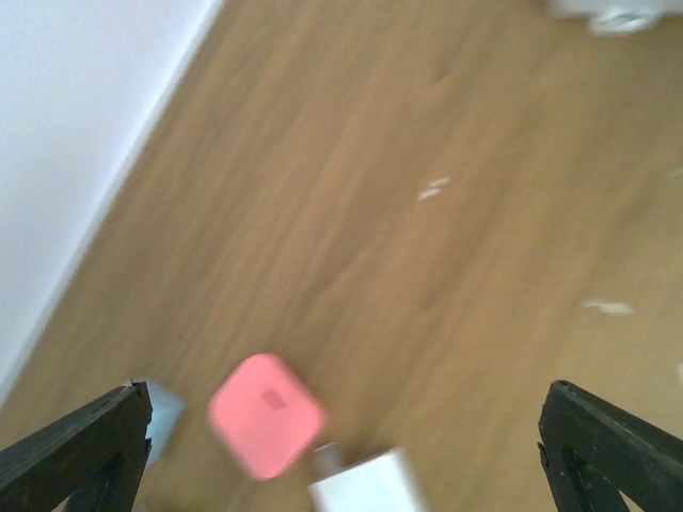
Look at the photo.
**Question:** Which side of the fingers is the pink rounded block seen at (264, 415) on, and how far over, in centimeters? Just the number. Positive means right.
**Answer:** -4.8

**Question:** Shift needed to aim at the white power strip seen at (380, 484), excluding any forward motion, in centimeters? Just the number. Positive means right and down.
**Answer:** (+2.0, +12.7)

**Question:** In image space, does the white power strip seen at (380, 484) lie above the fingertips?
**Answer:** no

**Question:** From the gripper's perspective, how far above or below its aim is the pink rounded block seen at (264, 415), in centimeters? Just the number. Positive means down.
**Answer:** +12.7

